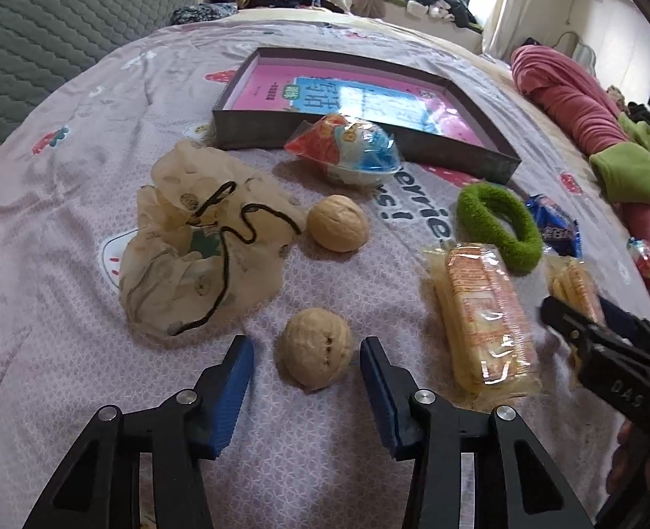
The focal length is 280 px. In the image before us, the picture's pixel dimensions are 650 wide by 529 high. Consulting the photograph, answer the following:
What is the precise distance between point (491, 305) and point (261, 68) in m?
0.390

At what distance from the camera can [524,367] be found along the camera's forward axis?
9.3 cm

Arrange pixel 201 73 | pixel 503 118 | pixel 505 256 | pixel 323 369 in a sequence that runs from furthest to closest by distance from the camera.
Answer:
pixel 503 118 > pixel 201 73 > pixel 505 256 > pixel 323 369

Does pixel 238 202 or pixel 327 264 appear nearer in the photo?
pixel 238 202

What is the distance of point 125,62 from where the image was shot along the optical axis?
12.93 inches

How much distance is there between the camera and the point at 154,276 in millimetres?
102

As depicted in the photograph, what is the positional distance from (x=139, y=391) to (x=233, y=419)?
0.164 feet

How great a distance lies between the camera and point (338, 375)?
0.108 meters

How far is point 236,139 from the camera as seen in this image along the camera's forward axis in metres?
0.208

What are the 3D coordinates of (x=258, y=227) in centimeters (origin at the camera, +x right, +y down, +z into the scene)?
(-2.7, -1.5, 11.2)

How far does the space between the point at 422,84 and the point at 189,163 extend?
0.404 metres

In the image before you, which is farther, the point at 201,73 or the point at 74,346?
the point at 201,73

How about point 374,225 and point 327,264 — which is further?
point 374,225

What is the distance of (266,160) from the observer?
0.202 m

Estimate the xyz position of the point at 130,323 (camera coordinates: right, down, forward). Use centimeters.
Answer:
(-9.2, 2.8, 10.8)

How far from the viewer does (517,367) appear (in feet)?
0.306

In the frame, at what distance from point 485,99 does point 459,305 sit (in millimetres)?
501

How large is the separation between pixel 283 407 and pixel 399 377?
0.155 feet

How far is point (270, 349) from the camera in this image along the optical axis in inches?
4.52

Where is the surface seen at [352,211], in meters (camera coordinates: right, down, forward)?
(0.014, -0.028, 0.144)

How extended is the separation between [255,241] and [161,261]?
42 mm

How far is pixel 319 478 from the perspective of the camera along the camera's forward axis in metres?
0.083

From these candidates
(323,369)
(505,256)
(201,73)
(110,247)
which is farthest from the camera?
(201,73)
